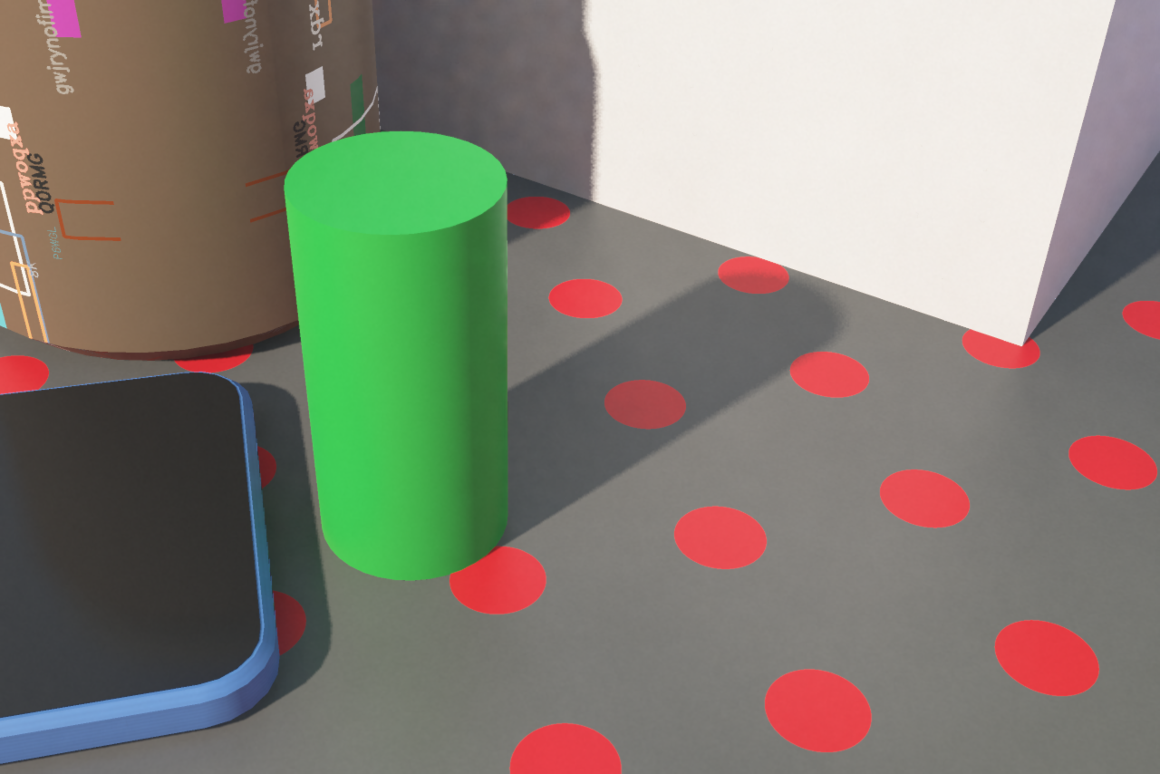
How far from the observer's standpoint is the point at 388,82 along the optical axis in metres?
0.331

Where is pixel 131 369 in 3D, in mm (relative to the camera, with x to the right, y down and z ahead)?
(-84, -3, 254)

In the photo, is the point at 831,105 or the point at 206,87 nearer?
the point at 206,87

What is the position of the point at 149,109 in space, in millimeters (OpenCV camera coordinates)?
(-70, -46, 222)

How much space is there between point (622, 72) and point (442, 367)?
0.124 metres

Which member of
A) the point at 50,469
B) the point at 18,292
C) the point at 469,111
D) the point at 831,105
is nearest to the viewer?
the point at 50,469

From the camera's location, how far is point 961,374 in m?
0.261

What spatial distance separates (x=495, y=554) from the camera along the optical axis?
0.217 metres

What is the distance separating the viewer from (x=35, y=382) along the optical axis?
25.0cm

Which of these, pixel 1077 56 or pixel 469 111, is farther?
pixel 469 111

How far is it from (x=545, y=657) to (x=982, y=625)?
0.067 metres

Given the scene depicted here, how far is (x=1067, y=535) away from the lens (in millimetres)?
224

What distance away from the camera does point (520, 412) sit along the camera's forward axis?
24.7cm

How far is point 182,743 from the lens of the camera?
185 millimetres

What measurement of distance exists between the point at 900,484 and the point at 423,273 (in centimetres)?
9.9

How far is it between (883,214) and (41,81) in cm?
15.8

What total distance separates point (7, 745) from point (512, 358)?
116 millimetres

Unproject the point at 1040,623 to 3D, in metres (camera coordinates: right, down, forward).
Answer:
(0.071, 0.036, 0.208)

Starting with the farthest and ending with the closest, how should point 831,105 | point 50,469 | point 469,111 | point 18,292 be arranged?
point 469,111 > point 831,105 > point 18,292 > point 50,469

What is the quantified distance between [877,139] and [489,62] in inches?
3.72

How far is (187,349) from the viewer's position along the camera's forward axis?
25.0 centimetres

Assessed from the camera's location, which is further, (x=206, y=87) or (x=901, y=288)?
(x=901, y=288)

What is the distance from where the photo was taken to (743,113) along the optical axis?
0.915ft
